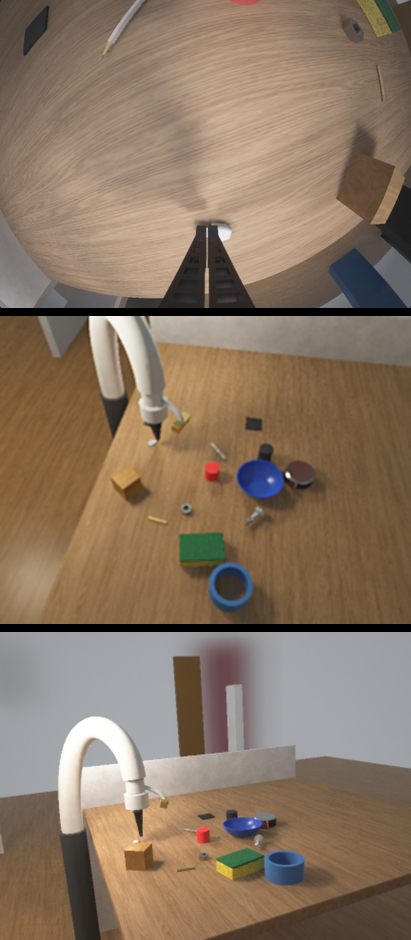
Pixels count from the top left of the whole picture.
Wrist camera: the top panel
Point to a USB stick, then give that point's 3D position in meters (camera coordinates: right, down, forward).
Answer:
[222,230], at (0.015, 0.066, 0.125)

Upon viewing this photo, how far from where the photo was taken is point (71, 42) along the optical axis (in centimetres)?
8.9

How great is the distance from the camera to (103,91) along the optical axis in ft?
0.341

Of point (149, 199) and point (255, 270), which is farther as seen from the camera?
point (255, 270)

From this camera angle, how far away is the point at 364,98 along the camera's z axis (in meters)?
0.108

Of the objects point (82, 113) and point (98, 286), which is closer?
point (82, 113)

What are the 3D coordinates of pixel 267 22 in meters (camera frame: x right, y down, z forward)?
(0.052, -0.109, 0.094)

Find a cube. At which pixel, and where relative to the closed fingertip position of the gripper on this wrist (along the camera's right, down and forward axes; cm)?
(370, 187), offset (15.7, -2.4, -1.9)

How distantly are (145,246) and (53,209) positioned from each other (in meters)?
0.137

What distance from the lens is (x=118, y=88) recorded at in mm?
104

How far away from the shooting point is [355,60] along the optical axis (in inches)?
3.86

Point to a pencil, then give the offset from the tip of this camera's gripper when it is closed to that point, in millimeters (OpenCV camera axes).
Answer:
(122, 25), offset (-68, -160, -24)

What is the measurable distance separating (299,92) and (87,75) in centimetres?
18.1

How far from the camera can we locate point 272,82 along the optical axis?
0.350 ft

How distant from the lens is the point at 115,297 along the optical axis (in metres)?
0.880

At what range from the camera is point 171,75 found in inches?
4.09

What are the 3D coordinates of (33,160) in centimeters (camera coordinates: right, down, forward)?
(-21.2, 0.8, 11.4)

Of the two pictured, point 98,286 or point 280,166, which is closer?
point 280,166

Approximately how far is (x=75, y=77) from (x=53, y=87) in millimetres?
36

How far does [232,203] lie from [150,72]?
0.407 ft
